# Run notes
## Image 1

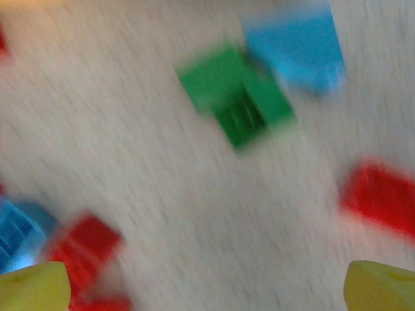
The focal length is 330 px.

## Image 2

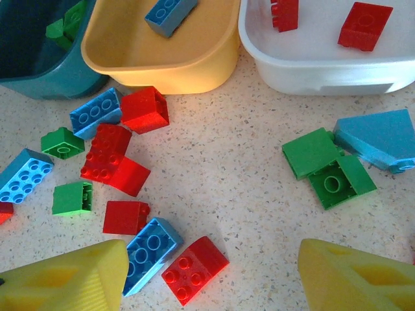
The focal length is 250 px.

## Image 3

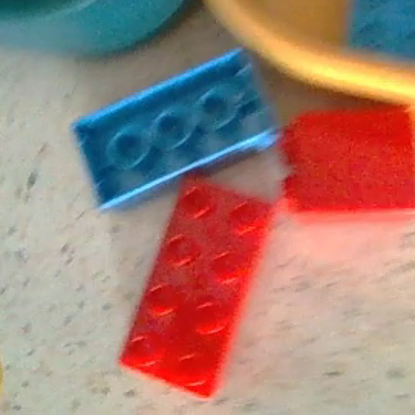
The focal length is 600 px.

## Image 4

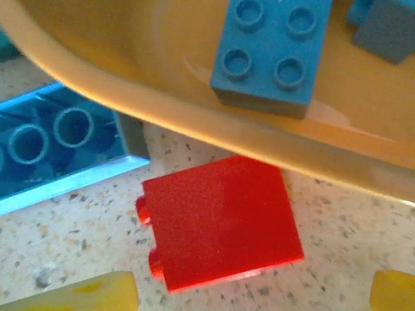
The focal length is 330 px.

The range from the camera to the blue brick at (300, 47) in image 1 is 6.8 in.
